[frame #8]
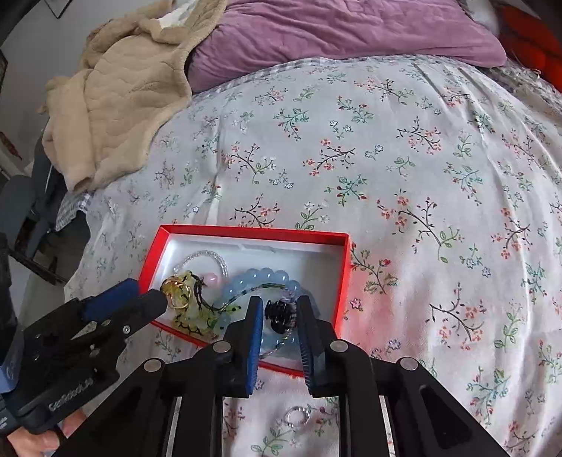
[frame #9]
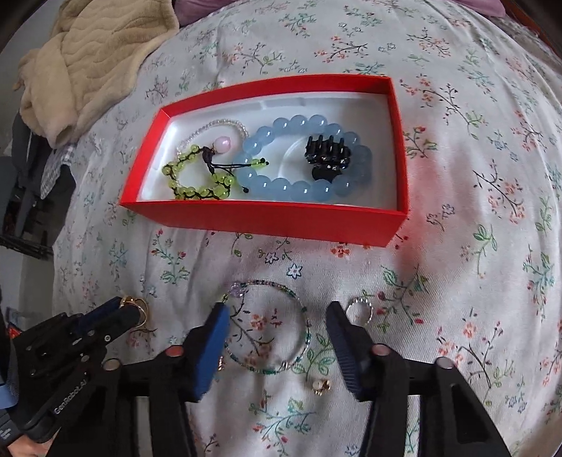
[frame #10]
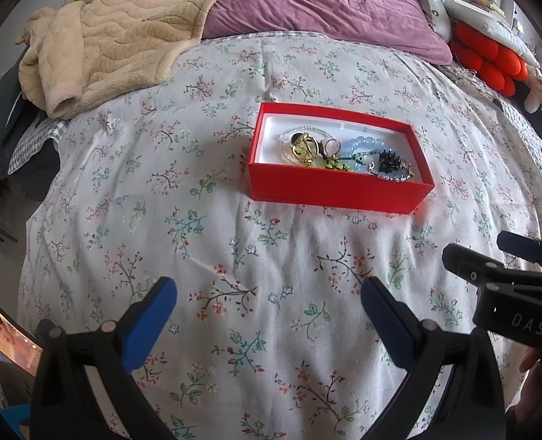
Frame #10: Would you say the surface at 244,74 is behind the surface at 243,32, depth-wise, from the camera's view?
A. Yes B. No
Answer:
B. No
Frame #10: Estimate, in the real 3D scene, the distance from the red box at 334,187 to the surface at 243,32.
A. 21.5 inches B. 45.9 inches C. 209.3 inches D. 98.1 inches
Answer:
A. 21.5 inches
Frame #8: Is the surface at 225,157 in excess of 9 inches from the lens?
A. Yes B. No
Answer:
A. Yes
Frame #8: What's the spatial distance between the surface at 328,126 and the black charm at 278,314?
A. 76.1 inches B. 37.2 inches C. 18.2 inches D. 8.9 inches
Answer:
D. 8.9 inches
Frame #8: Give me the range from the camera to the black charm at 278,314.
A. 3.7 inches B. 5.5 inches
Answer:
B. 5.5 inches
